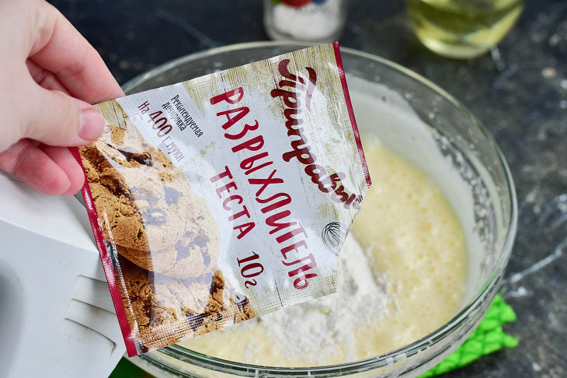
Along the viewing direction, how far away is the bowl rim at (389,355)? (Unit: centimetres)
55.6 centimetres
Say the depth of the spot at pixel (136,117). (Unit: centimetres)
53.8 centimetres
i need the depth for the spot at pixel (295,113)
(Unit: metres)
0.547 metres
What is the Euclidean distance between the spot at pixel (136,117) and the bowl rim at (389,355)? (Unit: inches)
7.8 inches
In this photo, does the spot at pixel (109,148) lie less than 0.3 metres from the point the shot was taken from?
Nope
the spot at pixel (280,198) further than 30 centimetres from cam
Yep
